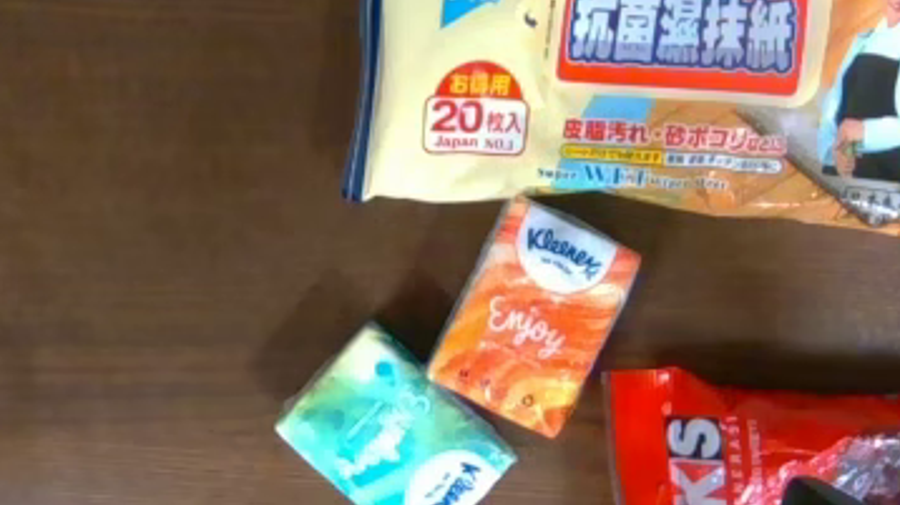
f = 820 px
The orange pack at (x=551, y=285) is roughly 5.2 cm across.
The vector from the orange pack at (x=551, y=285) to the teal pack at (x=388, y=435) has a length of 8.1 cm.
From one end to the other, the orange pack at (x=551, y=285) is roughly 7.6 cm.
